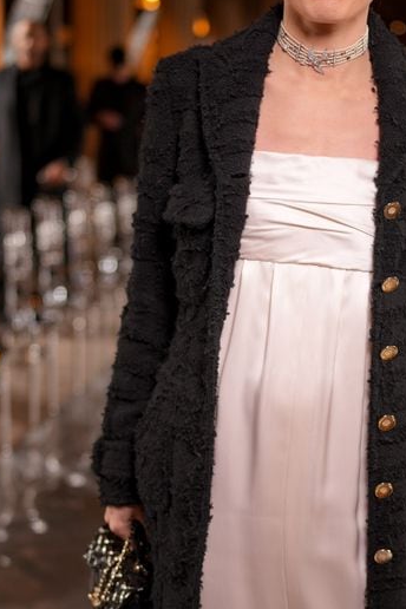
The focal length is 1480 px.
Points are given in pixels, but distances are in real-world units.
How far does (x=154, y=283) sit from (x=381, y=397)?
53cm

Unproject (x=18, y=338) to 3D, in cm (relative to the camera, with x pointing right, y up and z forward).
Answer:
(-117, -22, 943)

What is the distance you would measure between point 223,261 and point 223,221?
0.07 meters

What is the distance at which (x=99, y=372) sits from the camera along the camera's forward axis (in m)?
11.3

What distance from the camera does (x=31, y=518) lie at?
726cm

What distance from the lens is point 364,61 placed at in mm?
2900

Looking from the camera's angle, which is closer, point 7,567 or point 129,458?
point 129,458

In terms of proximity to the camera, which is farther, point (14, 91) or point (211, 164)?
point (14, 91)

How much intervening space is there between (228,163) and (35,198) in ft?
32.2

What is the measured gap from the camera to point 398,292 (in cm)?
271

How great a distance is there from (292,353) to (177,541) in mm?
418

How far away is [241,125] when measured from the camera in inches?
110

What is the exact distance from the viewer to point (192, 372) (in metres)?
2.77

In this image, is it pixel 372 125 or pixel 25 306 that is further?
pixel 25 306

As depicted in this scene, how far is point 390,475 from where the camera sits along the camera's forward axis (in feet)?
8.91

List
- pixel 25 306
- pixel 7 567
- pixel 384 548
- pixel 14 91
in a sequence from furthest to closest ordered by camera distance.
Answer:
1. pixel 14 91
2. pixel 25 306
3. pixel 7 567
4. pixel 384 548

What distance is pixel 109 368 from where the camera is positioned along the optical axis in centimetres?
1168

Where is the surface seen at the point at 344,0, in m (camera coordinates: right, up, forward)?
(0.26, 0.55, 2.75)

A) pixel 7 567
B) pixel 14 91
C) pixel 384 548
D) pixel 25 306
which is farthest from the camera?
pixel 14 91

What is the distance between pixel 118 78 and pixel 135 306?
13216 millimetres

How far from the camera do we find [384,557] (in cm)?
273

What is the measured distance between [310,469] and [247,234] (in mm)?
451

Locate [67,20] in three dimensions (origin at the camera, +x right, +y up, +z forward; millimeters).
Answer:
(-2272, 4761, 25721)
